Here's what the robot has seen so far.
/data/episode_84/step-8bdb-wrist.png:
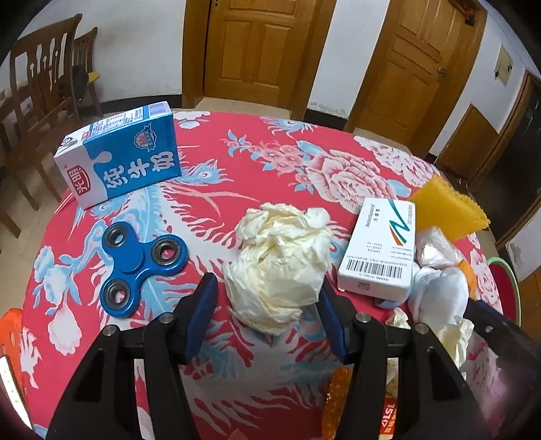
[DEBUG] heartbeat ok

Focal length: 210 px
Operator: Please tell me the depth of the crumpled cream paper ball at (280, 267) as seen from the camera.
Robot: 3.5 inches
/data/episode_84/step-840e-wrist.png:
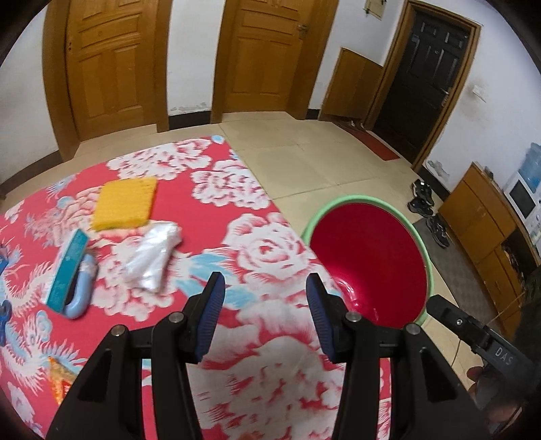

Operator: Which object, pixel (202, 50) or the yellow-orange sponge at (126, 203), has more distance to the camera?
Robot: pixel (202, 50)
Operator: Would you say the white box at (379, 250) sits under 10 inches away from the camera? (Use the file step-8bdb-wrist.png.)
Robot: yes
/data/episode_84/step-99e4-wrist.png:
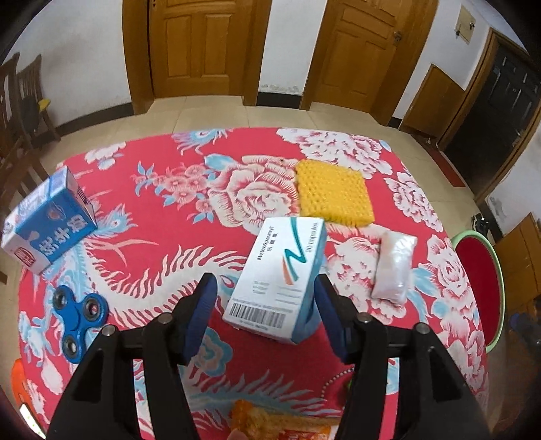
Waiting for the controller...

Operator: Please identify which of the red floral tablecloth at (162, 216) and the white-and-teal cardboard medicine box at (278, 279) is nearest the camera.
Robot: the white-and-teal cardboard medicine box
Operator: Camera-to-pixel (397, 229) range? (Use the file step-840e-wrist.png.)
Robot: 13.3 inches
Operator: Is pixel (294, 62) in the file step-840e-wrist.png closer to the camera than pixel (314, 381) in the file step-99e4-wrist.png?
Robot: no
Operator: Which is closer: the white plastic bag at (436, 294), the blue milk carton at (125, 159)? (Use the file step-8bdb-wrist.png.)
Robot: the white plastic bag
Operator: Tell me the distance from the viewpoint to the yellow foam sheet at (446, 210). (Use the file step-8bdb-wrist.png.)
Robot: 5.0 inches
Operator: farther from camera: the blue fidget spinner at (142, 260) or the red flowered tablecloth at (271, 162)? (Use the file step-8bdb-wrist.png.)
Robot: the red flowered tablecloth
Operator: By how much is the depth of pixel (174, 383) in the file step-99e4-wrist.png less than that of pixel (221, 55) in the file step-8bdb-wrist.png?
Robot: 47.5 inches
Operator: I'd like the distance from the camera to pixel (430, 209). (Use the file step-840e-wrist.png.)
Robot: 49.9 inches
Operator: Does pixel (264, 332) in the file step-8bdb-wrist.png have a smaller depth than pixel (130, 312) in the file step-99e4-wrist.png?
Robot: yes
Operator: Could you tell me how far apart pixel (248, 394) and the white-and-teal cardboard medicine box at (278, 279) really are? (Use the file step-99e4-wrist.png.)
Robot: 3.5 inches
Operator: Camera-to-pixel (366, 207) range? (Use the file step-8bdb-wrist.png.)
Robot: 6.5 inches
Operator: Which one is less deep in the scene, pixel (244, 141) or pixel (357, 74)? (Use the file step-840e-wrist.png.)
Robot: pixel (244, 141)
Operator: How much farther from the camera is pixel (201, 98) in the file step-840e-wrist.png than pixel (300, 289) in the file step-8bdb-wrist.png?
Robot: 49.4 inches
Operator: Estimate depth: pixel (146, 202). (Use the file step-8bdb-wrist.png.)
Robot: 6.1 inches
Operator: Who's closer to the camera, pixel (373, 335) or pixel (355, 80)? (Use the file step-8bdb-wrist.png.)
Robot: pixel (373, 335)
